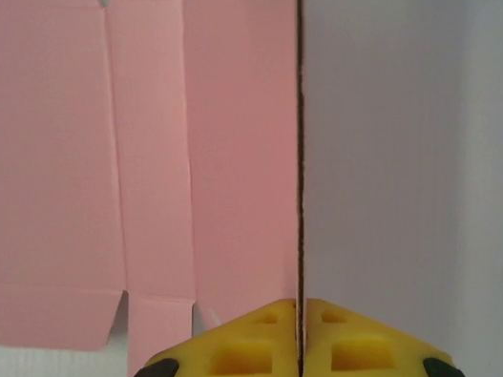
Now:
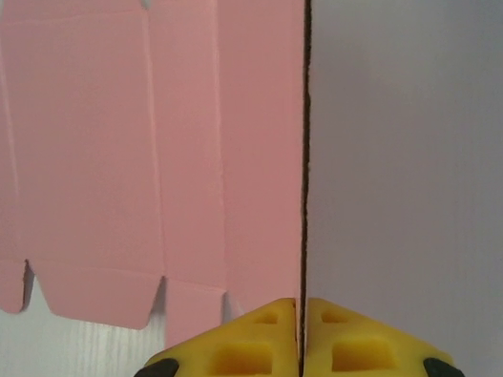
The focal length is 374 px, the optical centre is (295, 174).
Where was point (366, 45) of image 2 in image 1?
[330, 22]
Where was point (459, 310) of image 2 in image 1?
[417, 297]
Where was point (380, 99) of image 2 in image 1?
[343, 81]
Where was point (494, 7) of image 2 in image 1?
out of view
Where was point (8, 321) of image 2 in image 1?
out of view
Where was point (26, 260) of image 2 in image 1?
out of view
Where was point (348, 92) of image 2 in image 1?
[311, 71]
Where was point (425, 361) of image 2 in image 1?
on the gripper
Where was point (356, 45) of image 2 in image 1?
[319, 21]
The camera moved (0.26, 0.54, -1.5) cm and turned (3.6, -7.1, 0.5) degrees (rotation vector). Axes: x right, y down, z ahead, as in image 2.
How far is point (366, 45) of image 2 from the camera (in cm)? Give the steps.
In image 1: (330, 22)
Lens distortion: small
Corrected for the turn = (330, 22) rotated by (-3.6, 7.1, -0.5) degrees = (375, 46)
Shift in x = 375 - 366 = 9 px, too small to triangulate
Depth ~ 25.1 cm
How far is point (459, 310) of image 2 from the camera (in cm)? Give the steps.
In image 1: (417, 297)
Lens distortion: small
Corrected for the turn = (417, 297) rotated by (-3.6, 7.1, -0.5) degrees = (476, 329)
Shift in y = 329 - 310 = 19 px
Pixels from centre = 329 - 174 = 155 px
Depth = (focal length * move down - pixels from centre * move ahead) / shift = (374 * 0.54 - 155 * (-1.5)) / 19 = (201.96 - (-232.5)) / 19 = 434.46 / 19 = 22.9 cm
